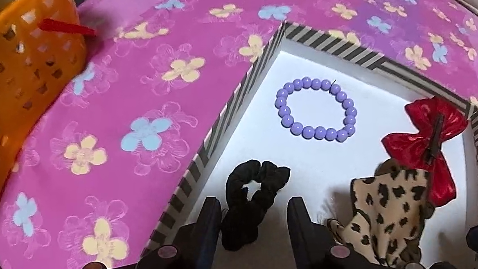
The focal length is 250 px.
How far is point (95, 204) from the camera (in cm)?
15.5
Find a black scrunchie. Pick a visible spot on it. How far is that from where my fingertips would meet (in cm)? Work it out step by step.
Where the fingertips would meet: pixel (254, 205), depth ≈ 13.1 cm
Black scrunchie: pixel (244, 215), depth ≈ 14.8 cm
Ahead = object depth - fingertip depth = 14.8 - 13.1 = 1.7 cm
Right of the fingertips ≈ -0.6 cm
Down from the fingertips ≈ 1.1 cm
Straight-line distance = √(ahead² + right² + down²) = √(1.7² + (-0.6)² + 1.1²) = 2.1 cm
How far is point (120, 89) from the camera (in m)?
0.208
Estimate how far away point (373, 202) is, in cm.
11.8
